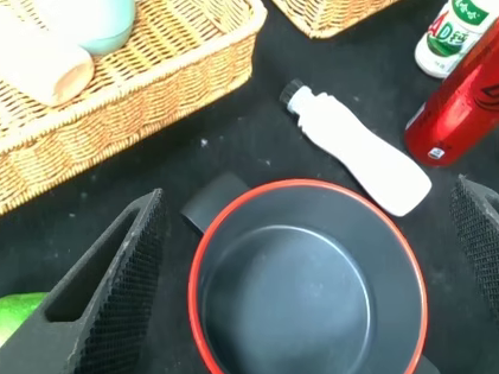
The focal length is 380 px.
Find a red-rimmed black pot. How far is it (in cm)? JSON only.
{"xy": [307, 308], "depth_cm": 29.0}
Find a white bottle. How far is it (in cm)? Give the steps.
Position in the image: (386, 171)
Edges: (291, 83), (418, 203)
Apparent span = sqrt((418 - 291)^2 + (203 - 83)^2) = 175 px
Real span ≈ 14.9 cm
Distance from the camera = focal length * real span / apparent span = 380 * 14.9 / 175 = 32.4 cm
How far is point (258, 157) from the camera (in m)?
0.332
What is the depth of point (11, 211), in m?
0.271
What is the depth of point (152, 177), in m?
0.304
